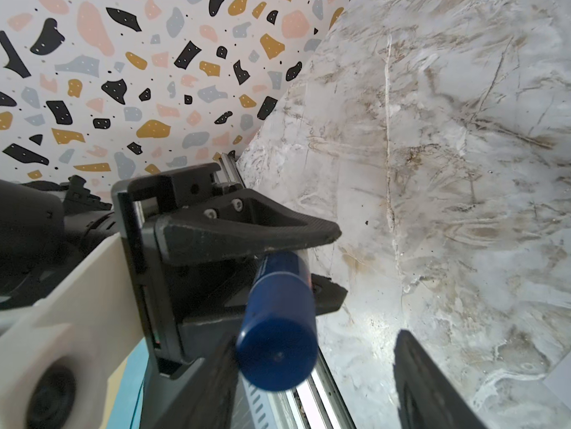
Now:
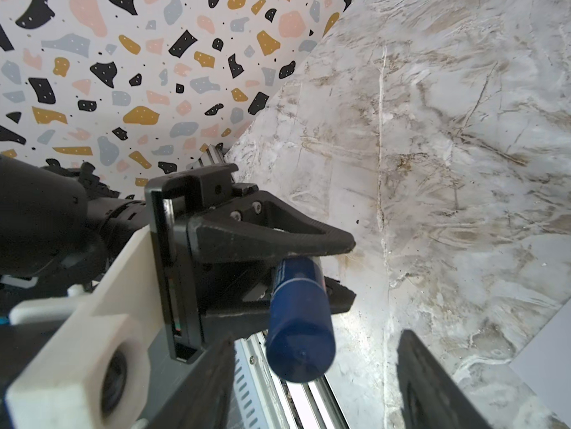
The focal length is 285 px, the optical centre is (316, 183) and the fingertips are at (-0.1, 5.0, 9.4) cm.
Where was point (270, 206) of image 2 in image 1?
[253, 203]
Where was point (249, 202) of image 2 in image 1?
[228, 200]
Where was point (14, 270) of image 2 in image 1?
out of view
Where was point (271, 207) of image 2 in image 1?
[254, 204]
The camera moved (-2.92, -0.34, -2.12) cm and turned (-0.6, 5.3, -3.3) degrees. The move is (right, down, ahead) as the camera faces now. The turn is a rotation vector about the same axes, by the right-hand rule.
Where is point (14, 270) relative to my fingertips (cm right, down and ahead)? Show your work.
In image 1: out of view, so can't triangulate
Estimated depth ≈ 15.0 cm
Right of the camera ≈ -15.9 cm
Down from the camera ≈ 4.3 cm
From the fingertips = (right, down, depth) − fingertips = (-15.9, 4.3, 15.0) − (-0.1, 5.0, 9.4) = (-15.8, -0.7, 5.6) cm
Between the fingers? no
